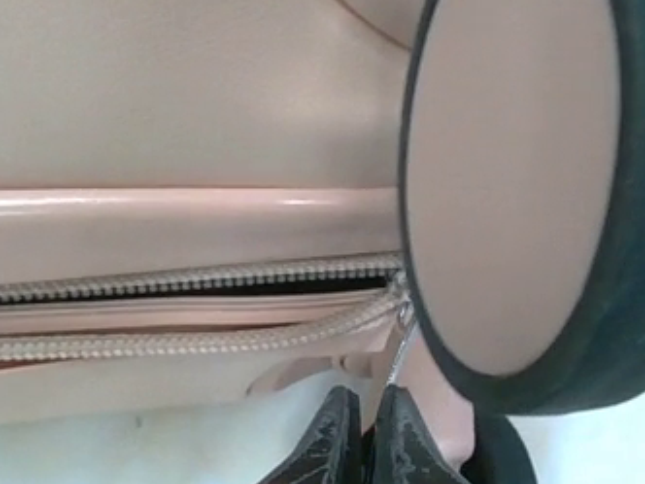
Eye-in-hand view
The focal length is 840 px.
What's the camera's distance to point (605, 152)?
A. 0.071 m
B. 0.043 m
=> A
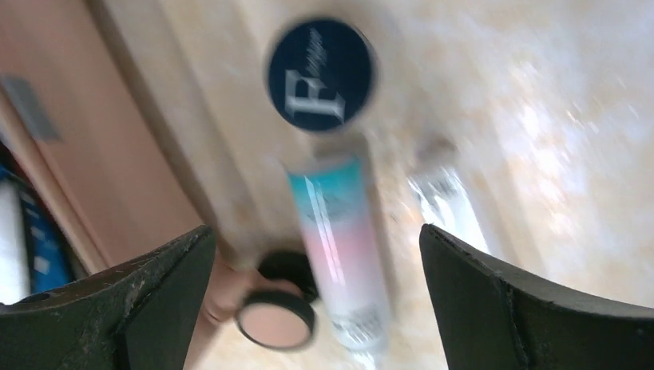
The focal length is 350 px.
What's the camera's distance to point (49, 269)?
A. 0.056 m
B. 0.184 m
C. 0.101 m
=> B
